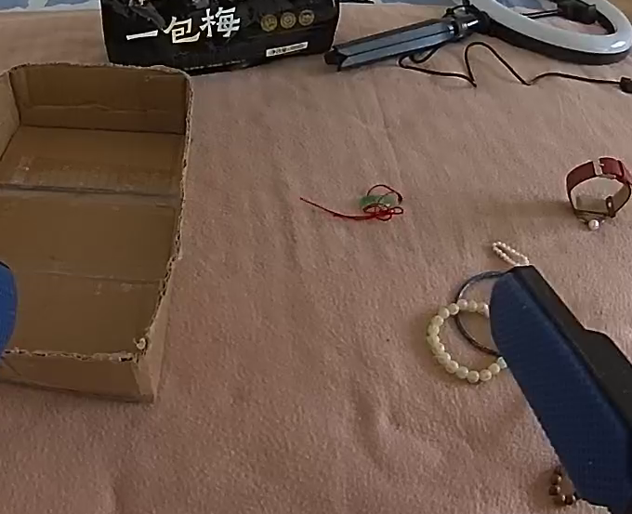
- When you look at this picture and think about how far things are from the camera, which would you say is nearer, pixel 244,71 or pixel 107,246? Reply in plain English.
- Looking at pixel 244,71 and pixel 107,246, what sits nearer the lens is pixel 107,246.
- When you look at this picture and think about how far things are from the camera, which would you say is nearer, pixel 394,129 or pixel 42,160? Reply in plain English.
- Looking at pixel 394,129 and pixel 42,160, what sits nearer the lens is pixel 42,160.
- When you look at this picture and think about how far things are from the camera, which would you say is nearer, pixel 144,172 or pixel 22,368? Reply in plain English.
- Looking at pixel 144,172 and pixel 22,368, what sits nearer the lens is pixel 22,368.
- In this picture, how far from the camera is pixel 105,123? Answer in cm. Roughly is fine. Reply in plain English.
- Pixel 105,123 has a depth from the camera of 45 cm.
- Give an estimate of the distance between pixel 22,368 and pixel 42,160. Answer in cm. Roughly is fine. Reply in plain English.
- In the real scene, pixel 22,368 and pixel 42,160 are separated by 21 cm, point to point.
